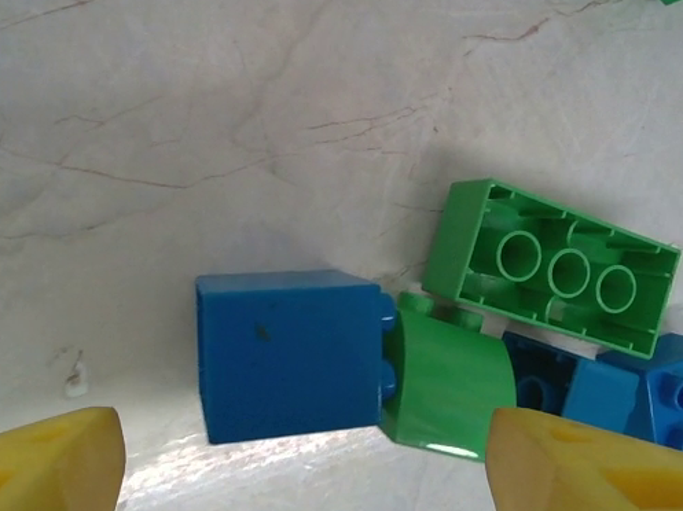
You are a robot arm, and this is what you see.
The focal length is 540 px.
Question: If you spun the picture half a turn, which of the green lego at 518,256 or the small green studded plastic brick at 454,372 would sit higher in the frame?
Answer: the small green studded plastic brick

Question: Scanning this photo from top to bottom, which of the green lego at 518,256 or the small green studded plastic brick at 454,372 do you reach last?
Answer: the small green studded plastic brick

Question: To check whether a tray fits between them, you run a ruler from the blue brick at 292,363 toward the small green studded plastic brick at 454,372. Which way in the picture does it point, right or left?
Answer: right

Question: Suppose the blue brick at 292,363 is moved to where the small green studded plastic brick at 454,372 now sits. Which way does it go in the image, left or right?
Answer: right

